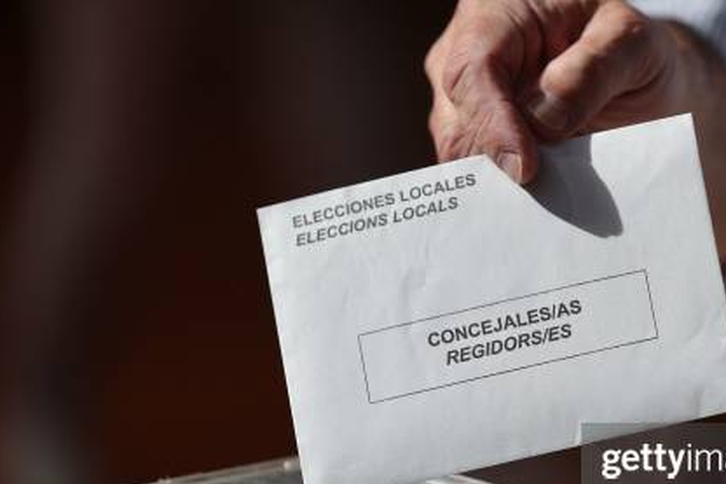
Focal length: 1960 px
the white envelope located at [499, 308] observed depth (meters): 0.702
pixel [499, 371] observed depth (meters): 0.704
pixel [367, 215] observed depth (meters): 0.707
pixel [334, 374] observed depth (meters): 0.700
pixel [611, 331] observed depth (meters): 0.706
